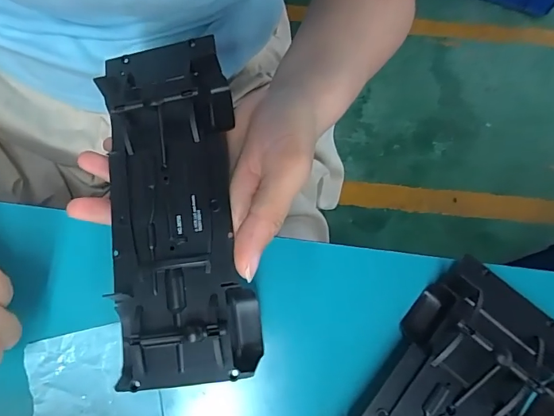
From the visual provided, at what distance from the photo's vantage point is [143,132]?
0.24 metres

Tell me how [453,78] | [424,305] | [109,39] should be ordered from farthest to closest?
[453,78] → [109,39] → [424,305]

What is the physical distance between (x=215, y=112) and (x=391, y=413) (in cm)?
19.3

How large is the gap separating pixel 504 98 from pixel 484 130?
0.11 meters

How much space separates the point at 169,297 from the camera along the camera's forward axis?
8.42 inches

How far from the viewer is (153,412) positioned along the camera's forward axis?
23.0 centimetres

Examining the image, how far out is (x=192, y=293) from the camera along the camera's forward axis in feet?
0.70

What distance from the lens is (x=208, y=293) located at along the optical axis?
21.4cm

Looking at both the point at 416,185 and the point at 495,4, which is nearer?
the point at 416,185

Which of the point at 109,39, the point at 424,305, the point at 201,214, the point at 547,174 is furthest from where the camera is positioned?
the point at 547,174

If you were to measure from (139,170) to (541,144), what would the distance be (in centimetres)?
120.2

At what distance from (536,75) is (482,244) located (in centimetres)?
49.0

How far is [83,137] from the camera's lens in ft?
1.27

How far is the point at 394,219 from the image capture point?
1055 mm

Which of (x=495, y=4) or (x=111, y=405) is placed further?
(x=495, y=4)

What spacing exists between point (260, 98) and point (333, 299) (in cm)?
13.2

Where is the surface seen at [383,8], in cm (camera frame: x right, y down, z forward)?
(8.2, -15.6, 34.2)

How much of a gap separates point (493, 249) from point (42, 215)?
1.25m

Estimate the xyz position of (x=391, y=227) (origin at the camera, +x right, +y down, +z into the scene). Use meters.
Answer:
(0.268, 0.046, 1.036)

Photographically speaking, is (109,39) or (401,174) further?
(401,174)

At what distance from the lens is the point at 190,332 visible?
0.659 feet

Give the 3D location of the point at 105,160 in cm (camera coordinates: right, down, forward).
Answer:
(-9.9, -2.8, 23.5)
